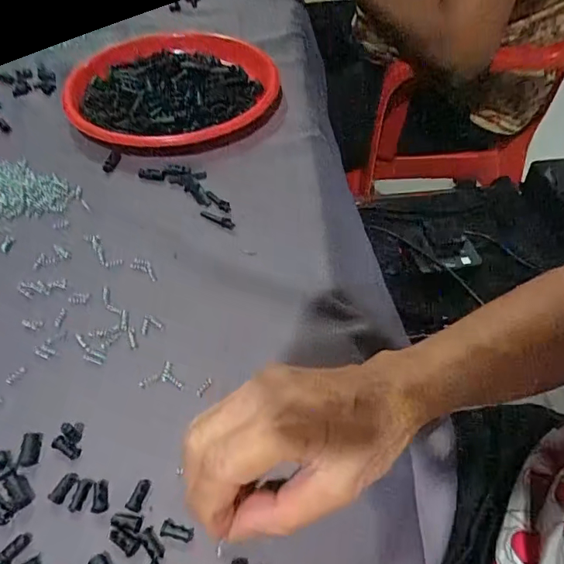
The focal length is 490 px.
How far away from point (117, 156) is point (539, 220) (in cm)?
49.6

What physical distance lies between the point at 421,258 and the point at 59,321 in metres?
0.37

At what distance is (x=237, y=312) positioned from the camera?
14.20 inches

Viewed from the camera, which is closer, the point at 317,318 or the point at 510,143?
the point at 317,318

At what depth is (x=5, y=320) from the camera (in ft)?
1.17

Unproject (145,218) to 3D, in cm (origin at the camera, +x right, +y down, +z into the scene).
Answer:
(-11.6, -5.4, 41.8)

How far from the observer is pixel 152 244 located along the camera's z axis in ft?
1.31

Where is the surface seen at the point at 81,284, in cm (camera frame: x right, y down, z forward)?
(-15.4, 0.2, 37.8)

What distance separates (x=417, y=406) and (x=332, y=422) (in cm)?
5.3

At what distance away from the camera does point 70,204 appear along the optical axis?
43.3 centimetres

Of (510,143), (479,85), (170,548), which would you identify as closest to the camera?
(170,548)

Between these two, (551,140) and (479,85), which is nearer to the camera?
(479,85)

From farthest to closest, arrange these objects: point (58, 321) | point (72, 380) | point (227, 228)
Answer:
point (227, 228) → point (58, 321) → point (72, 380)

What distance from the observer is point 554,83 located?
0.65 metres

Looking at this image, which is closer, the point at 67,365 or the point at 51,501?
the point at 51,501

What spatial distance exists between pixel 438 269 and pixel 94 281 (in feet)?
1.19

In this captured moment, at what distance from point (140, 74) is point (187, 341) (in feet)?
1.01

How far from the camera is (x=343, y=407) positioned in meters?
0.21

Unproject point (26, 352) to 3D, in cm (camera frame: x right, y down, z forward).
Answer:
(-17.5, 4.9, 33.9)

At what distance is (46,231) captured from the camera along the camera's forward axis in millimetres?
415

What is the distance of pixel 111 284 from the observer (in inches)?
14.81

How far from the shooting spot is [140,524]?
268 millimetres

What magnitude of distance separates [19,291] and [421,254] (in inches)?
15.63
